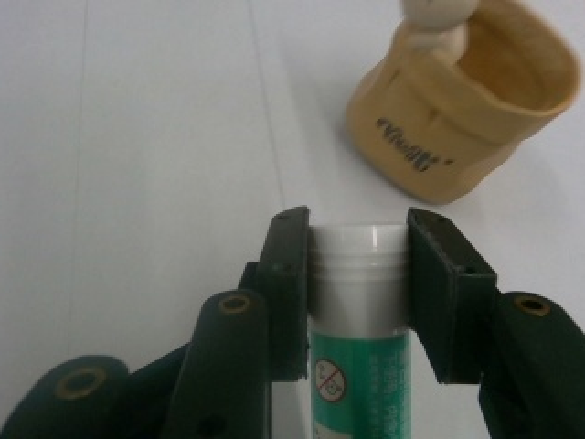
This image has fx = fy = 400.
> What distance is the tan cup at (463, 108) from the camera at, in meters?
0.151 m
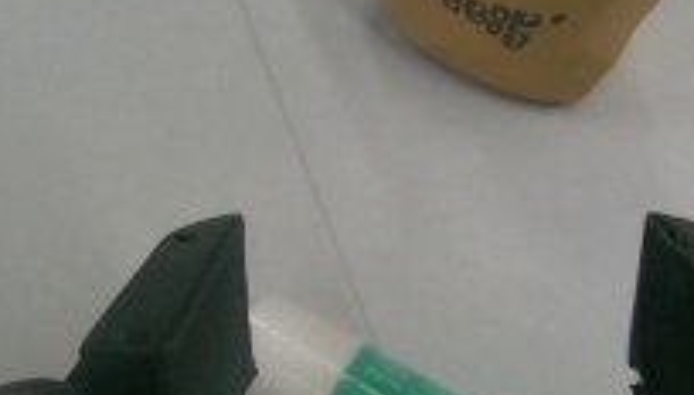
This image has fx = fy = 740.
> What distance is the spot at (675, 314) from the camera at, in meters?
0.088 m
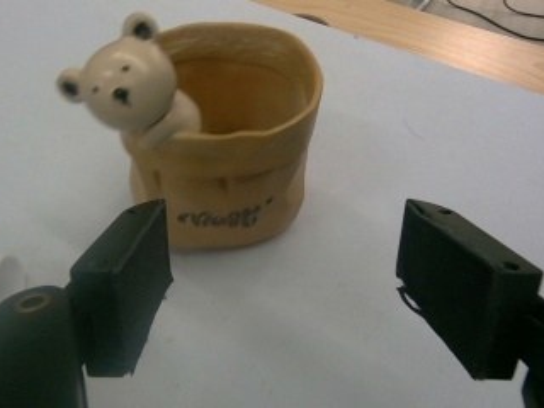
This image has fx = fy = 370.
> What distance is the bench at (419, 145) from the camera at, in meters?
0.223 m
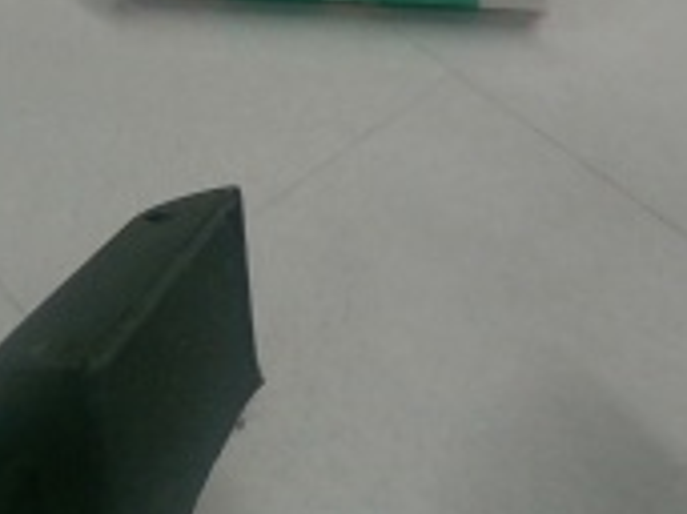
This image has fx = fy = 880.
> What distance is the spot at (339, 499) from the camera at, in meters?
0.133 m
